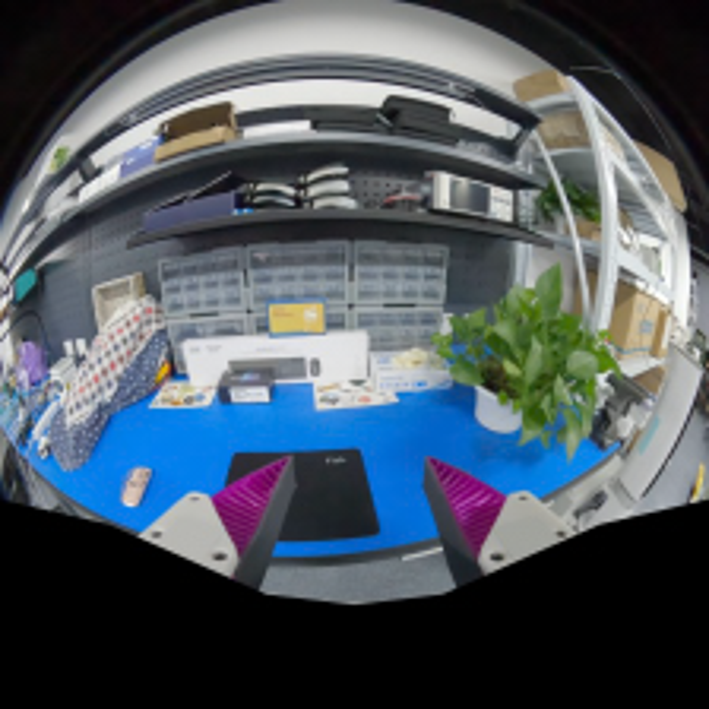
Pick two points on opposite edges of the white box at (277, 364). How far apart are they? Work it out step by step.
Real size ≈ 12.0 cm
Endpoints: (276, 340), (278, 382)
Size in pixels = √((278 - 276)² + (382 - 340)²) = 42 px
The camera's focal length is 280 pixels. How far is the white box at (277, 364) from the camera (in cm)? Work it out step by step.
Depth = focal length × real size / size in pixels = 280 × 12.0 / 42 = 80.0 cm
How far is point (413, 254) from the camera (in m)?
0.74
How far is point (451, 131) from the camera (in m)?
0.57
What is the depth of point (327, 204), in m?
0.61
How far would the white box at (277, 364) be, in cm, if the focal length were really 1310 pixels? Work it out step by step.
Depth = focal length × real size / size in pixels = 1310 × 12.0 / 42 = 374.3 cm
